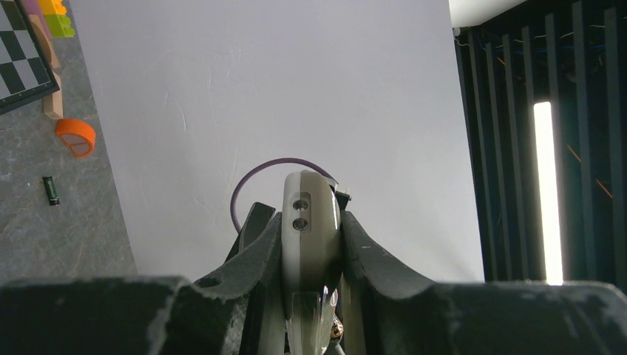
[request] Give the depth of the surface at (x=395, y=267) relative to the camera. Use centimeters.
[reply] Looks like 8.4cm.
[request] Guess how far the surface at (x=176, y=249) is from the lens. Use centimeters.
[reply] It's 77.3cm away.
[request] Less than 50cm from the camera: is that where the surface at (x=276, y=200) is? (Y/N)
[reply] N.
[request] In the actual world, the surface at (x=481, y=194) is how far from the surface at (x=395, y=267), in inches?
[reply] I'd say 108.2in.
